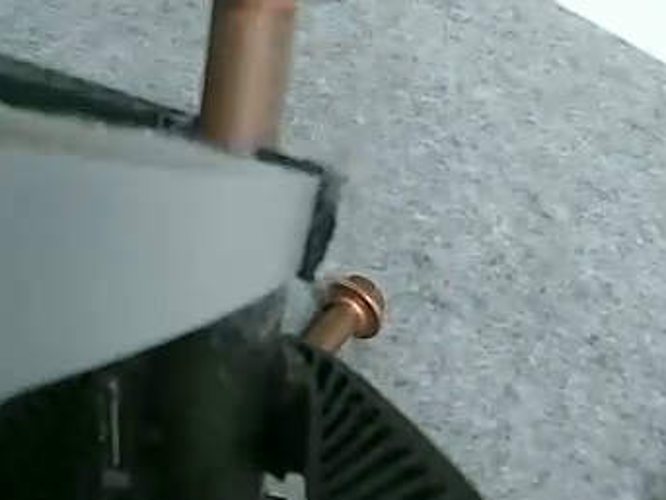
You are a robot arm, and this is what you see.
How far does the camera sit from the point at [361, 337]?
roughly 26.4 cm
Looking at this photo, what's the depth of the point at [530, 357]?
roughly 28.4 cm
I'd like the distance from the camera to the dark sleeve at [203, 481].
roughly 11.2 cm
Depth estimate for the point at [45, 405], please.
roughly 10.4 cm
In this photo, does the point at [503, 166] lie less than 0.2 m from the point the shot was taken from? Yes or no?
no
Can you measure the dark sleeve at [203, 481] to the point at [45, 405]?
roughly 2.2 cm
